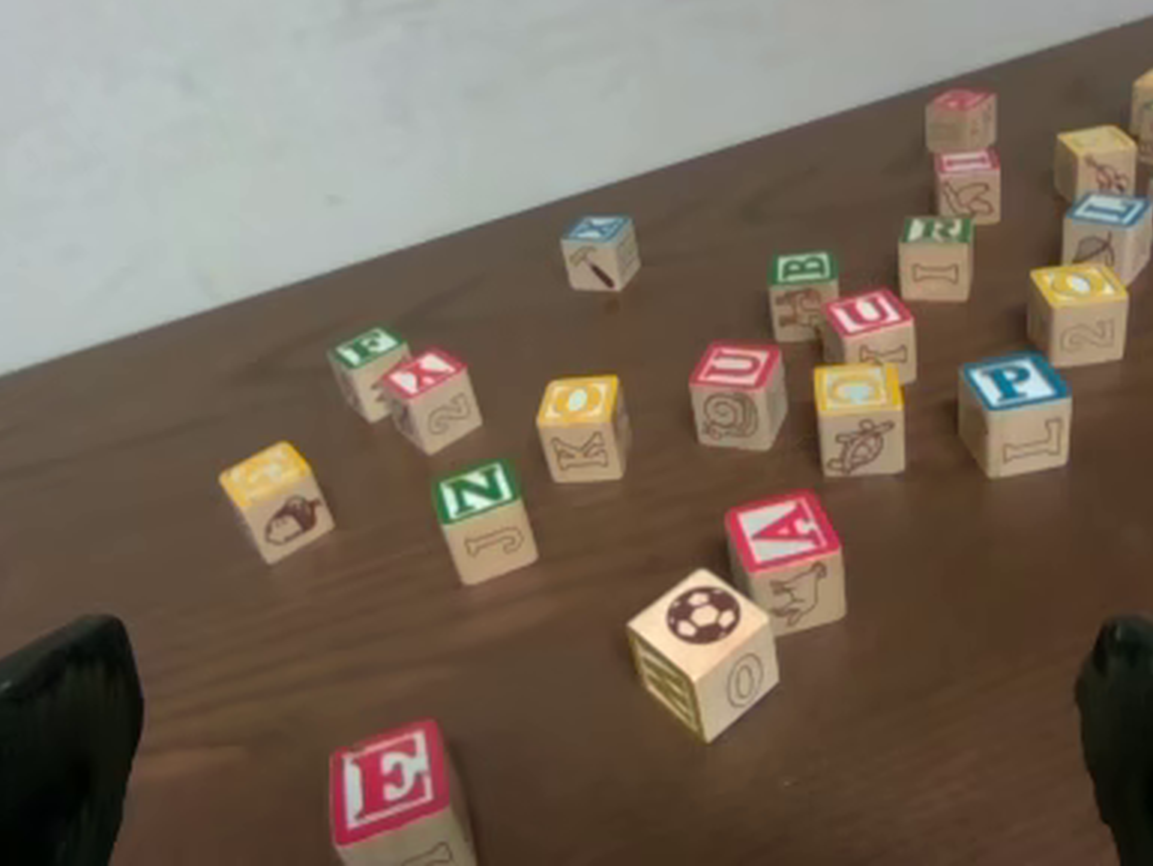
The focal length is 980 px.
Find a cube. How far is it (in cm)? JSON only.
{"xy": [702, 627], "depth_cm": 27.7}
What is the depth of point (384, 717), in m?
0.31
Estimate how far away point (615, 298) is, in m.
0.51
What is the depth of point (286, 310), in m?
0.58
